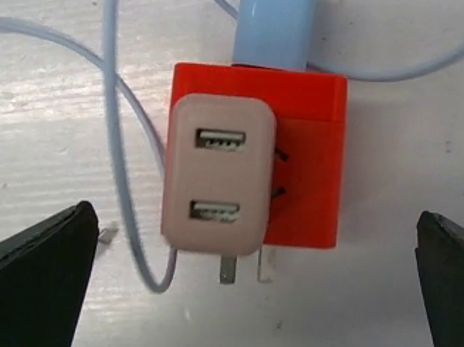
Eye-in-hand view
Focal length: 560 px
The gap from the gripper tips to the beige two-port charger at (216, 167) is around 0.8 in.
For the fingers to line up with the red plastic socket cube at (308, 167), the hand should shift 0.6 in right.
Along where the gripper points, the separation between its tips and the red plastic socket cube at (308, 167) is 1.3 in.
